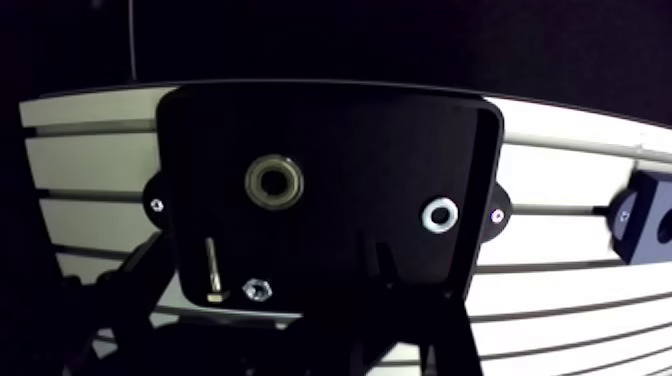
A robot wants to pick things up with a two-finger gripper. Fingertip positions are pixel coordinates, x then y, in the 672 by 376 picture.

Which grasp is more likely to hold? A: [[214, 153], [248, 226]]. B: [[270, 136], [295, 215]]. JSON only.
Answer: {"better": "B", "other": "misses"}

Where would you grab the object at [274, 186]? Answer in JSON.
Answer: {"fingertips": [[232, 162], [318, 196]]}

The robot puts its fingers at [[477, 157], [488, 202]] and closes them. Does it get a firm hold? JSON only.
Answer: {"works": false, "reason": "too_narrow"}

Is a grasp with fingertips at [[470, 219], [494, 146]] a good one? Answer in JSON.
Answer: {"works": false, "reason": "too_narrow"}

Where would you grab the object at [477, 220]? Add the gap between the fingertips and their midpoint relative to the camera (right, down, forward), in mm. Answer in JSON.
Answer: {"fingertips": [[457, 187], [509, 164]], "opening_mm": 38, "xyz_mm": [94, -14, 225]}

